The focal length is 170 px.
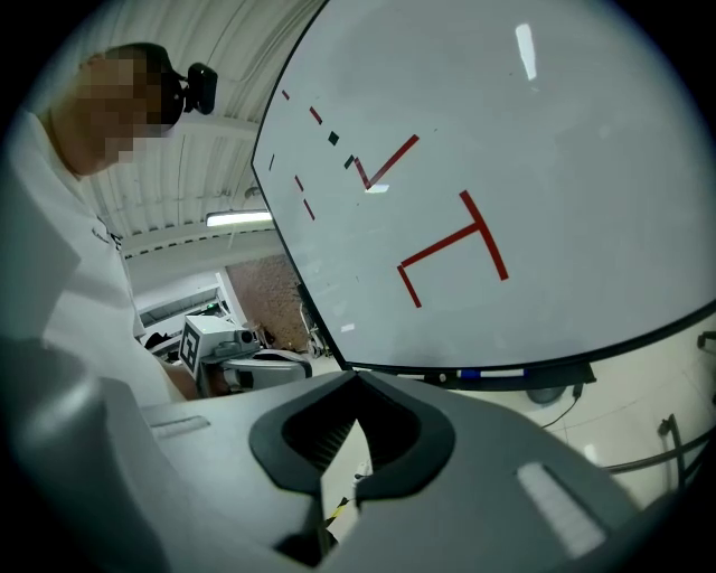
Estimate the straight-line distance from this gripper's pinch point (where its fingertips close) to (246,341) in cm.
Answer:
19.4

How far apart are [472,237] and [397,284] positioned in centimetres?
14.6

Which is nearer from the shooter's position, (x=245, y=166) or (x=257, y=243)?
(x=245, y=166)

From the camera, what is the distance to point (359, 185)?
0.891ft

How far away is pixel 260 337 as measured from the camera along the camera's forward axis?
431.5cm

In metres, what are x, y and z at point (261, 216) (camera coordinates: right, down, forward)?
(-1.251, -0.880, 1.903)

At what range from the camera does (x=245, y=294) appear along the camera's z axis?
4.753 meters

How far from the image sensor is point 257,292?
4.258 m

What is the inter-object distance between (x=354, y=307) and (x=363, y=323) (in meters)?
0.047

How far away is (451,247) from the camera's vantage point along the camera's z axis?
21.2 centimetres

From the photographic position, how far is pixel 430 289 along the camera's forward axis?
0.842 ft

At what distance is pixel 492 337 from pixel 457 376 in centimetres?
9.8

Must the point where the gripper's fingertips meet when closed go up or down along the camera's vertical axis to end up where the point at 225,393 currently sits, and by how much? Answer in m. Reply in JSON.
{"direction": "down", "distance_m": 0.083}

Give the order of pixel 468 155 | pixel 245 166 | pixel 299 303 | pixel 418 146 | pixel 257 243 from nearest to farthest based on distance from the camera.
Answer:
pixel 468 155 < pixel 418 146 < pixel 245 166 < pixel 257 243 < pixel 299 303

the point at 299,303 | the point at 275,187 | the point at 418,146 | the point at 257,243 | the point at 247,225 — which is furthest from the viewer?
the point at 299,303

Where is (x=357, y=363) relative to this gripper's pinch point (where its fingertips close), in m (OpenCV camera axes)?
(0.002, 0.189, 0.389)

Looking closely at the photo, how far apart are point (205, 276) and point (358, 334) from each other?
4.128 metres

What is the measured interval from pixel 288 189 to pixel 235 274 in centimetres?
585.2

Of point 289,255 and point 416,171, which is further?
point 289,255

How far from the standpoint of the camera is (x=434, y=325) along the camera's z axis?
0.272 m

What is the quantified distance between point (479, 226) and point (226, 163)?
7.334 ft

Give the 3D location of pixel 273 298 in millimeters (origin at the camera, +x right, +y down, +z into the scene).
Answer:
(-2114, 325, 3915)

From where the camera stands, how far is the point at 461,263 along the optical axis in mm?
210

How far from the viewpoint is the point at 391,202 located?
9.73 inches

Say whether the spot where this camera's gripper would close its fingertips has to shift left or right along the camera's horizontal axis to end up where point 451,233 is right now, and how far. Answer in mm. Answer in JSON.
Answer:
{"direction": "right", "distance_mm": 131}

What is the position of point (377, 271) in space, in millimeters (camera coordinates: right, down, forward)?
(35, -26, 317)
